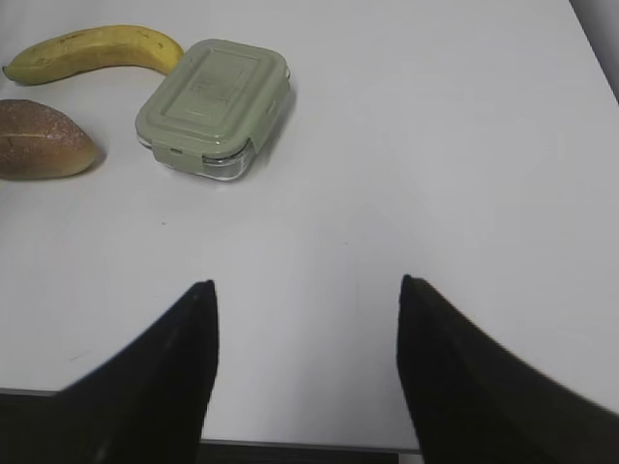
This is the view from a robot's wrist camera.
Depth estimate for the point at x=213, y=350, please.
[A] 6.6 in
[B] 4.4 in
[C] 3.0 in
B
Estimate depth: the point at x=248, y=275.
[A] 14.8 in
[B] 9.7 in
A
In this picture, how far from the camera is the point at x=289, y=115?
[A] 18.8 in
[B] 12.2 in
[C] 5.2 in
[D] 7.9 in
A
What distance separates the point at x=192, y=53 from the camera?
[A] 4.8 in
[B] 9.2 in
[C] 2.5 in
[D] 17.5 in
D
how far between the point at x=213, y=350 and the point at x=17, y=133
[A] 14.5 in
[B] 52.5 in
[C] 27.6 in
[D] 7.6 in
A
